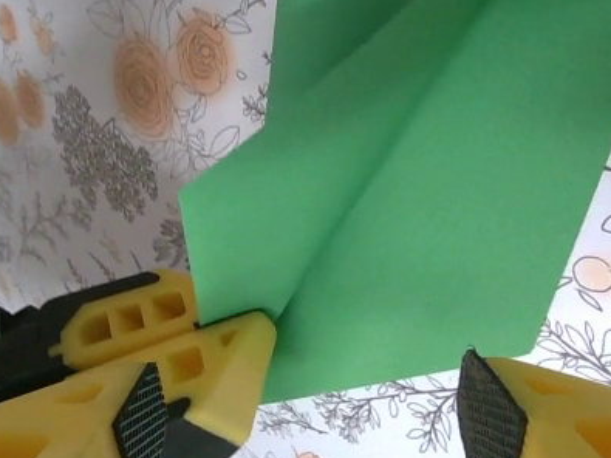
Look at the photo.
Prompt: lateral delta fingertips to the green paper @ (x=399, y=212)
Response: For the fingers to line up with the green paper @ (x=399, y=212), the hand should shift 2.5 cm right.

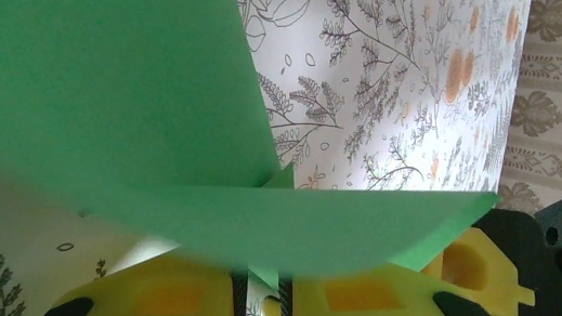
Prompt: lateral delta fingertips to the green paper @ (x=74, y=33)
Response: For the fingers to line up with the green paper @ (x=74, y=33), the hand should shift 3.4 cm left.

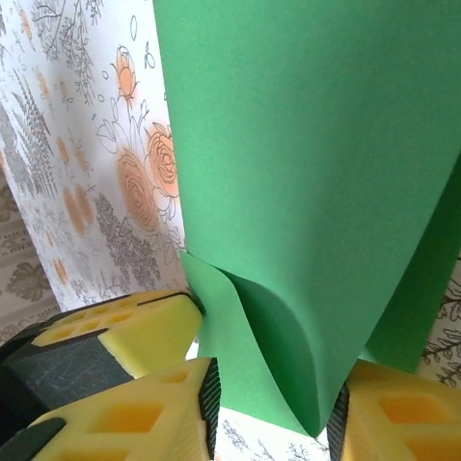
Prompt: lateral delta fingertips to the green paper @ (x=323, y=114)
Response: For the fingers to line up with the green paper @ (x=323, y=114), the hand should shift 1.0 cm right.

